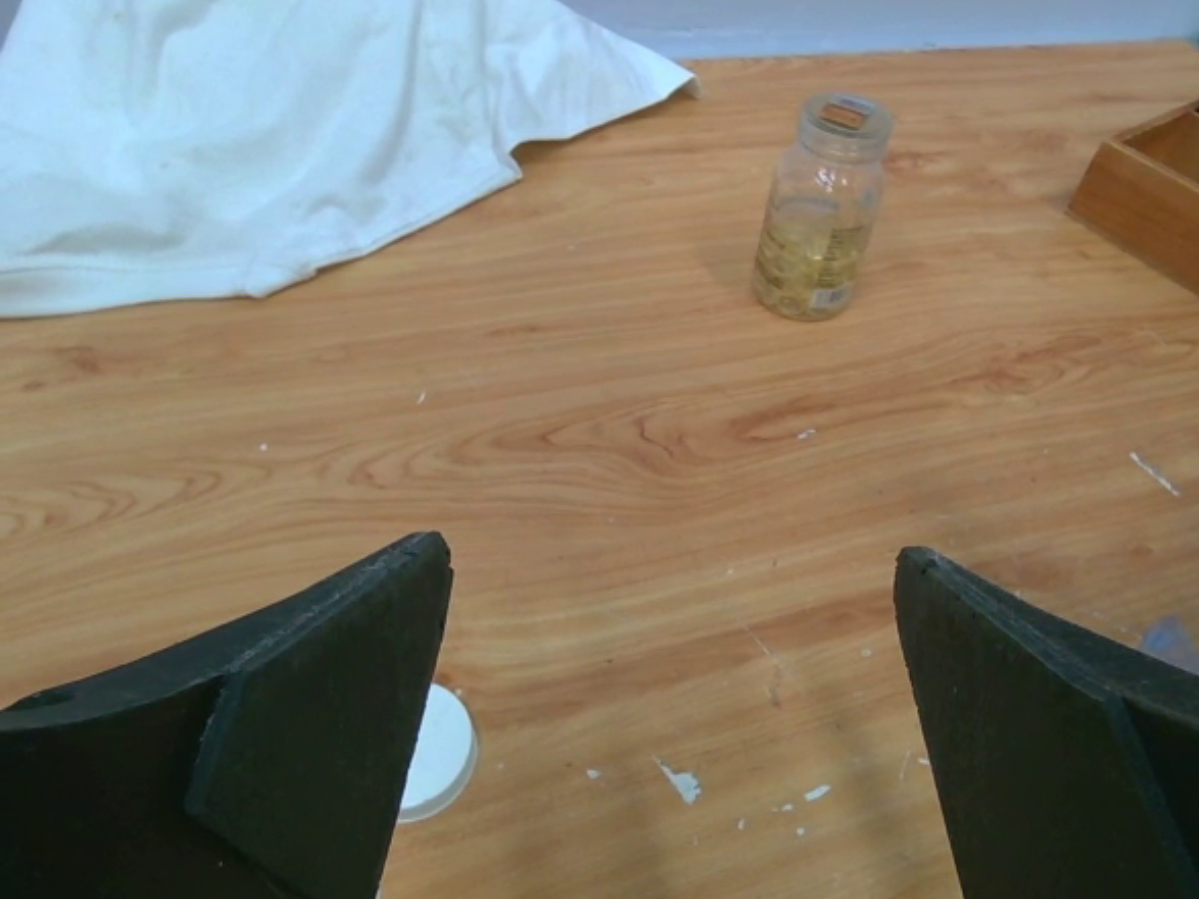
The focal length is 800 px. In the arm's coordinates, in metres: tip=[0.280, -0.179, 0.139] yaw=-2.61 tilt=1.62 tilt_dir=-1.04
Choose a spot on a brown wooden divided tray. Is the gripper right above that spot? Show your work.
Brown wooden divided tray: at (1197, 198)
Going straight down, the gripper lands at: (622, 801)
Offset right in the image ≈ 0.287 m
Offset up in the image ≈ 0.305 m
Image right, in the arm's axes = (cos(yaw), sin(yaw)) = (cos(-2.61), sin(-2.61)) = (-0.862, -0.507)
Image up, in the arm's axes = (-sin(yaw), cos(yaw)) = (0.507, -0.862)
Move = offset right × image right + offset up × image up = 0.287 × (-0.862, -0.507) + 0.305 × (0.507, -0.862) = (-0.093, -0.408) m
Goal = tip + move = (0.280, -0.179) + (-0.093, -0.408) = (0.187, -0.587) m
Length of the move = √((-0.093)² + (-0.408)²) = 0.418 m
Lined up (within 0.02 m)? 0.418 ≥ 0.02, so no
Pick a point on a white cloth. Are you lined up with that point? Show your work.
White cloth: at (225, 127)
Going straight down, the gripper lands at: (622, 801)
Offset right in the image ≈ -0.218 m
Offset up in the image ≈ 0.298 m
Image right, in the arm's axes = (cos(yaw), sin(yaw)) = (cos(-2.61), sin(-2.61)) = (-0.862, -0.507)
Image up, in the arm's axes = (-sin(yaw), cos(yaw)) = (0.507, -0.862)
Move = offset right × image right + offset up × image up = -0.218 × (-0.862, -0.507) + 0.298 × (0.507, -0.862) = (0.339, -0.146) m
Goal = tip + move = (0.280, -0.179) + (0.339, -0.146) = (0.619, -0.325) m
Length of the move = √(0.339² + (-0.146)²) = 0.369 m
Lined up (within 0.02 m)? 0.369 ≥ 0.02, so no
